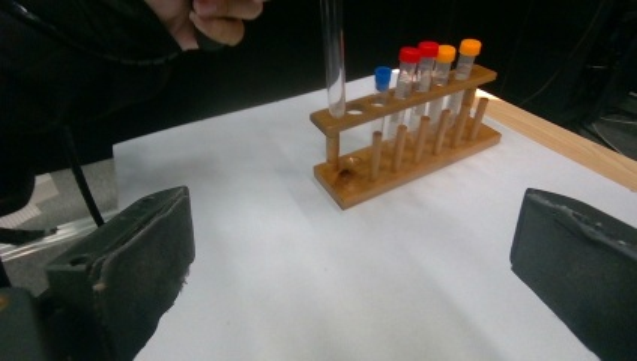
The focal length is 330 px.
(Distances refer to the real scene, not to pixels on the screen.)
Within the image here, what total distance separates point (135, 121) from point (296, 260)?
1.011m

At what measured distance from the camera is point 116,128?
1.103 m

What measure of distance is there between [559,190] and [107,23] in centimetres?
46.6

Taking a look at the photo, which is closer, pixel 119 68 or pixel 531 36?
pixel 119 68

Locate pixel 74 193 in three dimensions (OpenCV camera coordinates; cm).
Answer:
(-105.5, 5.2, 140.6)

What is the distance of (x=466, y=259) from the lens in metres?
0.292

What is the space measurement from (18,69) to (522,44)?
1511mm

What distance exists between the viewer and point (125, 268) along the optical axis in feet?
0.201

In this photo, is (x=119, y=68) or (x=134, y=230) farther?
(x=119, y=68)

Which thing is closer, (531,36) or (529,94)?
(531,36)

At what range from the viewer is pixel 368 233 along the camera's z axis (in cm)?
32.0

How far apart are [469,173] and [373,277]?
18.6 centimetres

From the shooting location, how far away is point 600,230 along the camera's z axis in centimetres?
6.4

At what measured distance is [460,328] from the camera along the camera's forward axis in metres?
0.246

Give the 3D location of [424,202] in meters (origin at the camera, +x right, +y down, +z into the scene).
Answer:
(0.115, 0.023, 0.349)

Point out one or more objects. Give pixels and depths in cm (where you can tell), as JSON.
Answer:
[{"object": "wooden test-tube rack", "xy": [406, 149]}, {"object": "blue-capped tube", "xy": [383, 78], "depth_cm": 31.9}]

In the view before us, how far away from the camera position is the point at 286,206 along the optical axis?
353 mm

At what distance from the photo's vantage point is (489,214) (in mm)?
332
